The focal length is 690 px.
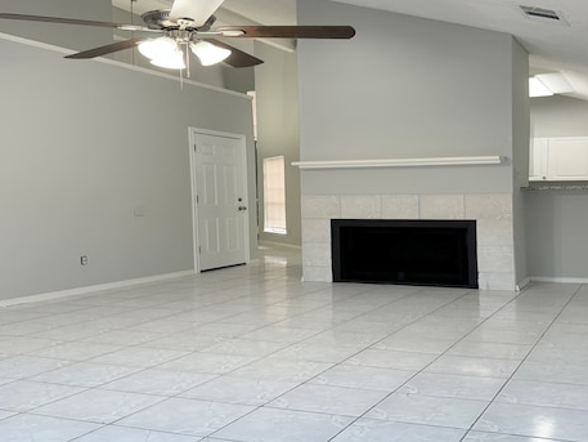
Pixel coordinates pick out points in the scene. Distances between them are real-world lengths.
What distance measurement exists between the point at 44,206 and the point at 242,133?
139 inches

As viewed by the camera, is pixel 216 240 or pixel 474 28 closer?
pixel 474 28

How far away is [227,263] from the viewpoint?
9.21 metres

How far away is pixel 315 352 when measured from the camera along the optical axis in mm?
4168

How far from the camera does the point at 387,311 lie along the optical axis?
5586 millimetres

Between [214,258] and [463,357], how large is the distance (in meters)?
5.39

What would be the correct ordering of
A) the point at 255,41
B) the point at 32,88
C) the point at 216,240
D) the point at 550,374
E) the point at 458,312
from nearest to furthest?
the point at 550,374
the point at 458,312
the point at 32,88
the point at 216,240
the point at 255,41

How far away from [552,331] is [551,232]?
2.80 metres

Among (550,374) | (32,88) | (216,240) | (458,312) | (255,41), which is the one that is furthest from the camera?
(255,41)

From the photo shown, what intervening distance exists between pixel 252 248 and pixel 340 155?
295 centimetres

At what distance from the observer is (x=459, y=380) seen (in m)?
3.47

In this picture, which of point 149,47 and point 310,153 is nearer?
point 149,47

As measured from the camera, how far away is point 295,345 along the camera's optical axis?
4360 millimetres

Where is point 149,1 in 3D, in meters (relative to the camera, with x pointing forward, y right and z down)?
(10.21, -2.14, -3.26)

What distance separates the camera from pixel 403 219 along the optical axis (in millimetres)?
7013

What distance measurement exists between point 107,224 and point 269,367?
4.04 meters

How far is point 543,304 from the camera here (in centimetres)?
572

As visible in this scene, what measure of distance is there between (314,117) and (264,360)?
3.94 m

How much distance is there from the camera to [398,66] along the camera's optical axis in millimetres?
6980

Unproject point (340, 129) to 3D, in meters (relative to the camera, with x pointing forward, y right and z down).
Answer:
(7.30, 0.50, -0.98)

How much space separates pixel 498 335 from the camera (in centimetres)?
454

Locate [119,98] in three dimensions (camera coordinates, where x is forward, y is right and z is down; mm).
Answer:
(7477, -1896, -1327)

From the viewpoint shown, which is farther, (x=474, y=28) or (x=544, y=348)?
(x=474, y=28)
